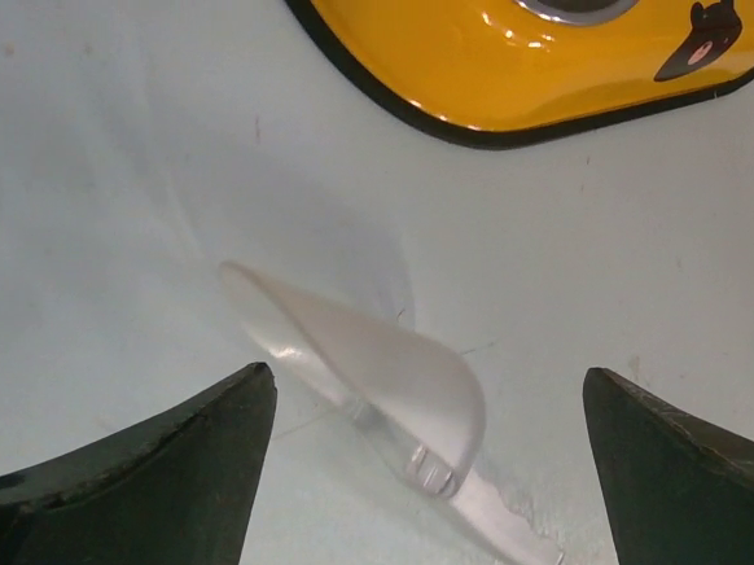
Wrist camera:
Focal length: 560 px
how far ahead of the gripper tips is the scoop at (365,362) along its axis 4.8 centimetres
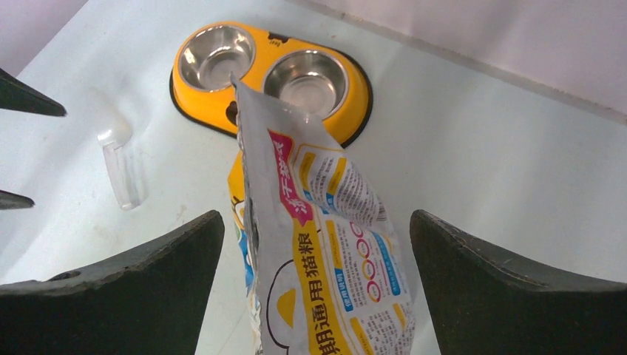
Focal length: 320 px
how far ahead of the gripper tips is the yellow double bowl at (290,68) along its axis 39.8 centimetres
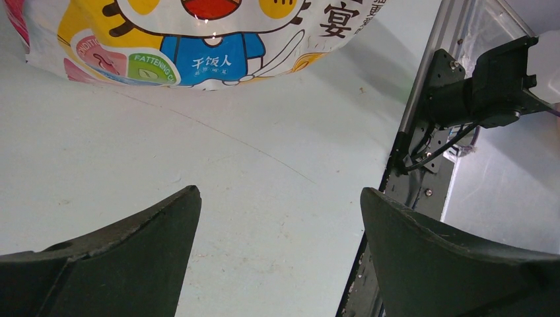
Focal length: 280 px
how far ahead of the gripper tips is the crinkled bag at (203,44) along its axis 8.3 centimetres
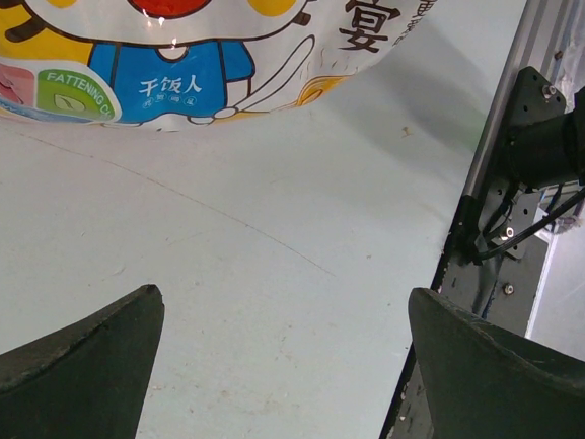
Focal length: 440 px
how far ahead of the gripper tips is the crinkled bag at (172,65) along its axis 8.5 centimetres
